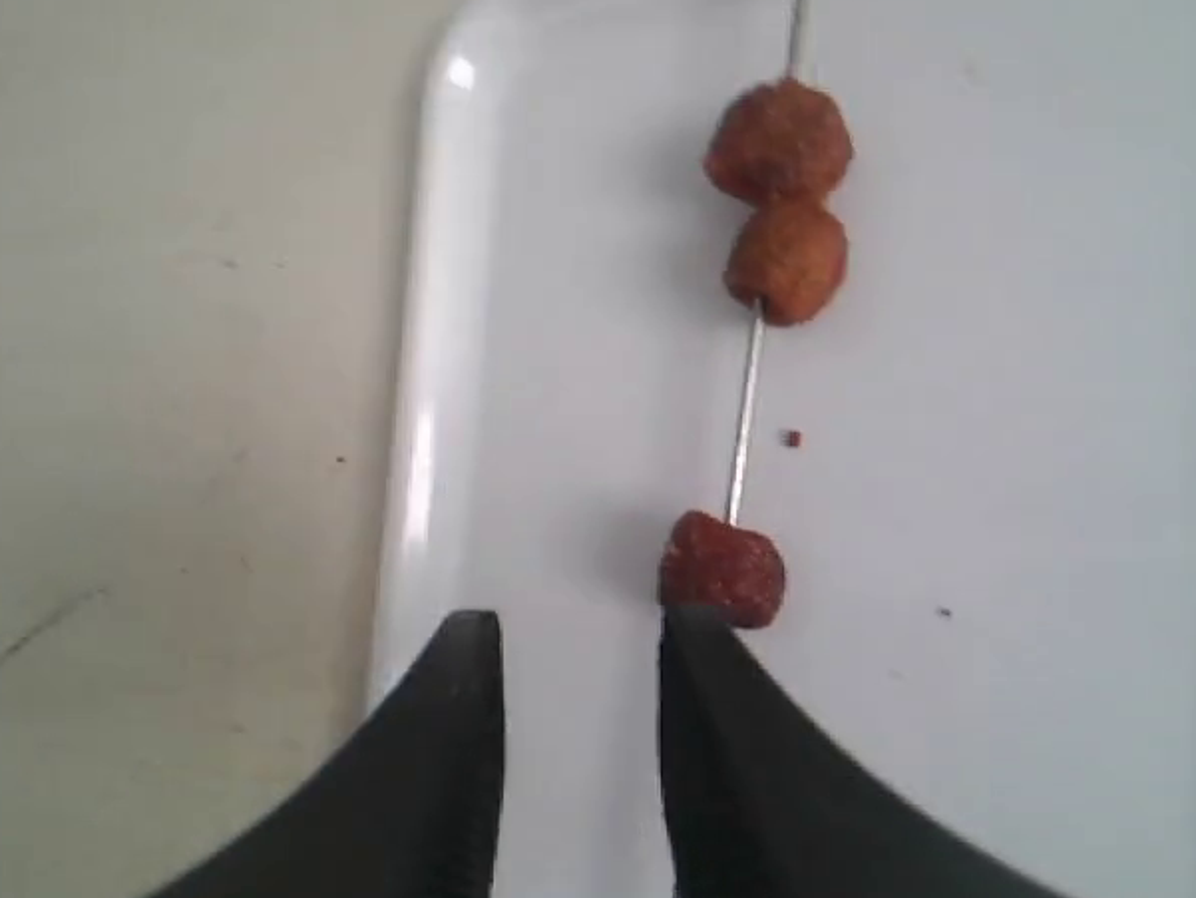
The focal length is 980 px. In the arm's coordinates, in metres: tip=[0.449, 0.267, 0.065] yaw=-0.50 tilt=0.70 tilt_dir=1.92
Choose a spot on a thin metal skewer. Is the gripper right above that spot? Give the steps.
Thin metal skewer: pixel (745, 427)
Spot straight below the gripper: (805, 614)
Gap right in the image ≈ -0.013 m
Gap up in the image ≈ 0.038 m
Image right, in the arm's axes = (cos(yaw), sin(yaw)) = (cos(-0.50), sin(-0.50)) = (0.878, -0.479)
Image up, in the arm's axes = (-sin(yaw), cos(yaw)) = (0.479, 0.878)
Move = gap right · image right + gap up · image up = -0.013 · (0.878, -0.479) + 0.038 · (0.479, 0.878) = (0.007, 0.040) m
Goal = tip + move = (0.449, 0.267) + (0.007, 0.040) = (0.456, 0.307) m
Length of the move = √(0.007² + 0.040²) = 0.041 m
Lined up (within 0.02 m)? 0.041 ≥ 0.02, so no
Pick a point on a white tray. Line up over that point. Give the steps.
White tray: pixel (997, 395)
Spot straight below the gripper: (805, 614)
Gap right in the image ≈ 0.036 m
Gap up in the image ≈ 0.043 m
Image right, in the arm's axes = (cos(yaw), sin(yaw)) = (cos(-0.50), sin(-0.50)) = (0.878, -0.479)
Image up, in the arm's axes = (-sin(yaw), cos(yaw)) = (0.479, 0.878)
Move = gap right · image right + gap up · image up = 0.036 · (0.878, -0.479) + 0.043 · (0.479, 0.878) = (0.052, 0.021) m
Goal = tip + move = (0.449, 0.267) + (0.052, 0.021) = (0.501, 0.288) m
Length of the move = √(0.052² + 0.021²) = 0.056 m
Lined up before the move (within 0.02 m)? 0.056 ≥ 0.02, so no
